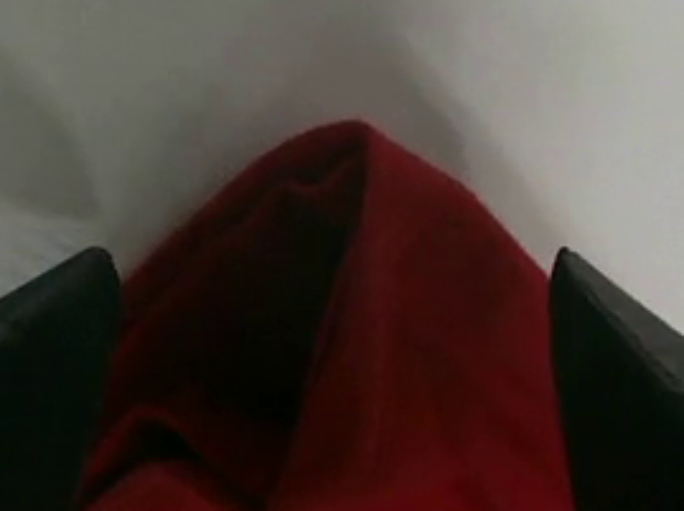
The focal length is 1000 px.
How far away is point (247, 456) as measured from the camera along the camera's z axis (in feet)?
0.58

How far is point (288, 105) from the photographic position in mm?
162

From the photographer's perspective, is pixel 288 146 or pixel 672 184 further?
pixel 672 184

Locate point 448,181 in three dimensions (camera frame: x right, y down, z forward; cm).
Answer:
(1.8, -1.3, 17.1)

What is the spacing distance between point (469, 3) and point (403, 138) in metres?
0.03

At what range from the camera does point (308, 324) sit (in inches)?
6.74

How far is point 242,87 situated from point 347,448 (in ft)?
0.21

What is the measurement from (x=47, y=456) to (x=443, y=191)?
76mm

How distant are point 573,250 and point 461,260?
40mm

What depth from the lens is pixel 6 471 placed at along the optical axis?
4.28 inches

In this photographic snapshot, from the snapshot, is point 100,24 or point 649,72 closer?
point 100,24

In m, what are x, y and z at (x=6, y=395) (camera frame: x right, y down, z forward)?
(-0.036, 0.015, 0.108)

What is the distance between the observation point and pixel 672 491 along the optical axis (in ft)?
0.29

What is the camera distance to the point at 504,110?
176mm

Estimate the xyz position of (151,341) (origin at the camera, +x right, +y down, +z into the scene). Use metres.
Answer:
(-0.031, 0.014, 0.165)

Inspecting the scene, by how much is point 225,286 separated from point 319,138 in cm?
2.8

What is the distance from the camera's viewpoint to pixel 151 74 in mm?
152

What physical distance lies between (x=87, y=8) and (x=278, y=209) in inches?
1.67

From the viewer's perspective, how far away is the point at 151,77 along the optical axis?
0.15 metres

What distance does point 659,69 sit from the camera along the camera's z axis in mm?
183
